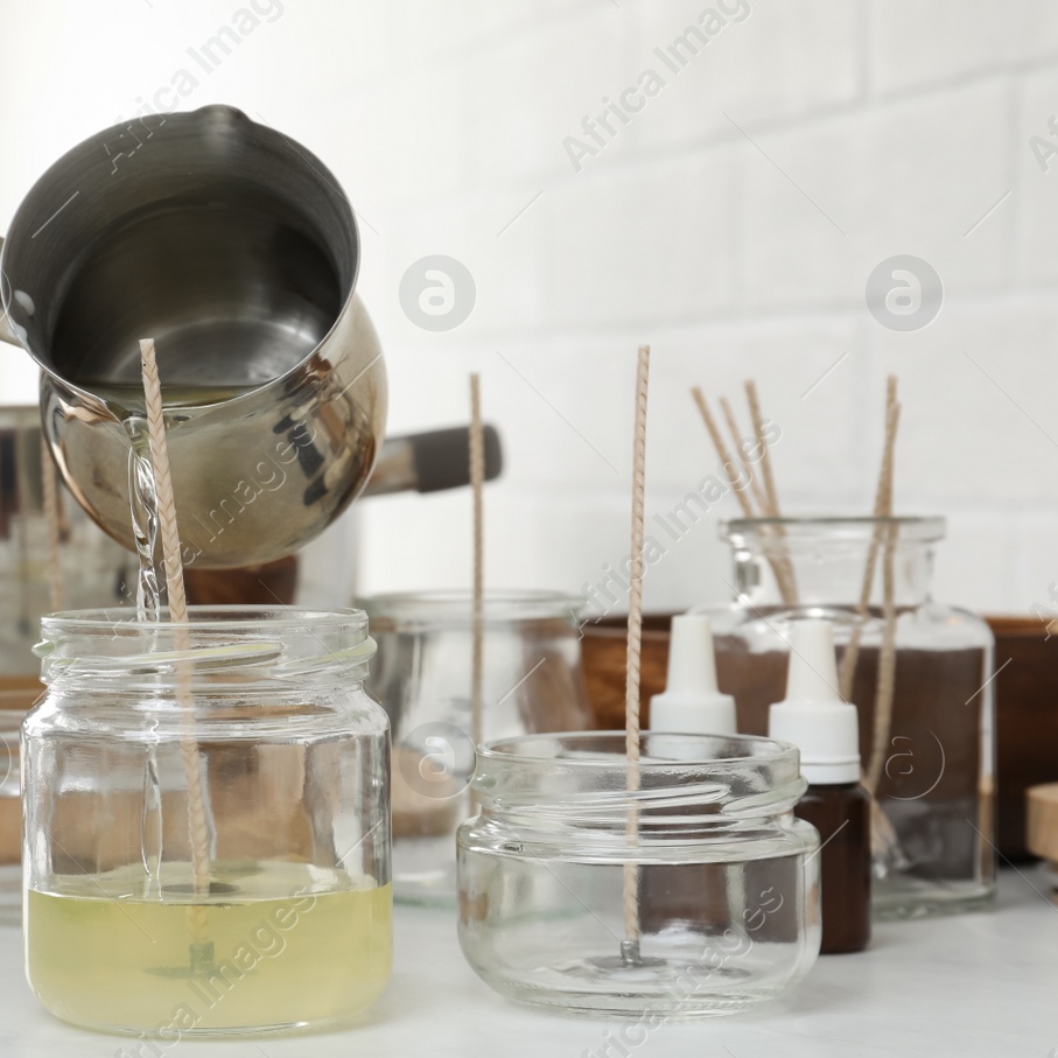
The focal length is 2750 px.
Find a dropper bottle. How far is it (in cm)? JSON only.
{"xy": [829, 783], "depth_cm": 65.9}
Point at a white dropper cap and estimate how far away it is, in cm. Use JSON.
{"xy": [818, 708], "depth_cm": 66.1}
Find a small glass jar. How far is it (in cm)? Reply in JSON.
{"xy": [208, 822], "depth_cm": 60.4}
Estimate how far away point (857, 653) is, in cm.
71.8
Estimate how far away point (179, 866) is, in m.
0.60
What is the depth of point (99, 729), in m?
0.61
